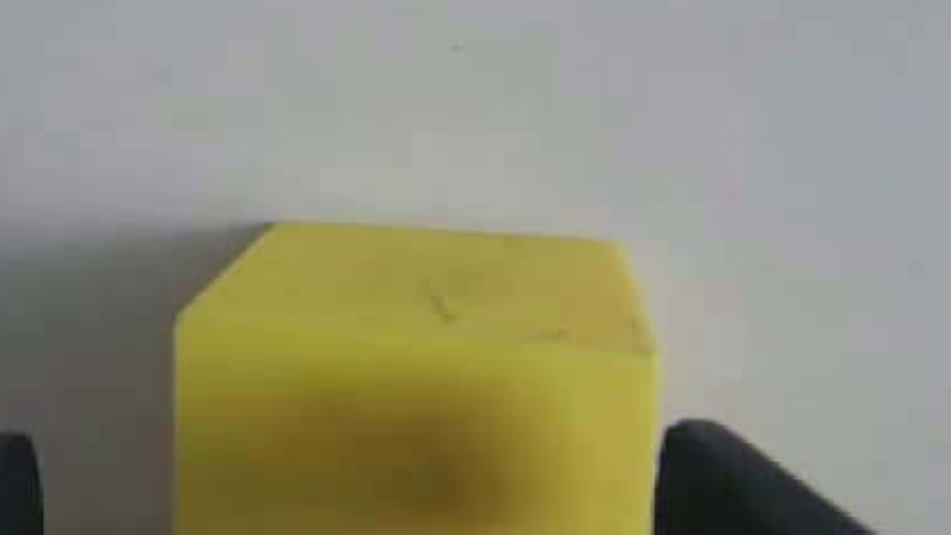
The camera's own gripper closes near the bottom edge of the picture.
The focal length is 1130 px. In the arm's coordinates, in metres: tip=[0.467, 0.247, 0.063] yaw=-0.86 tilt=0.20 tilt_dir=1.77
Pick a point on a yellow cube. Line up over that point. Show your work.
Yellow cube: at (416, 407)
Going straight down, the gripper lands at: (375, 423)
Offset right in the picture: about 0.005 m
Offset up in the picture: about 0.003 m
Picture right, in the arm's axes = (cos(yaw), sin(yaw)) = (cos(-0.86), sin(-0.86)) = (0.652, -0.758)
Picture up, in the arm's axes = (-sin(yaw), cos(yaw)) = (0.758, 0.652)
Move = offset right * picture right + offset up * picture up = 0.005 * (0.652, -0.758) + 0.003 * (0.758, 0.652) = (0.006, -0.002) m
Goal = tip + move = (0.467, 0.247) + (0.006, -0.002) = (0.473, 0.245) m
Length of the move = sqrt(0.006^2 + (-0.002)^2) = 0.006 m
Lined up before moving (within 0.02 m)? 0.006 < 0.02, so yes
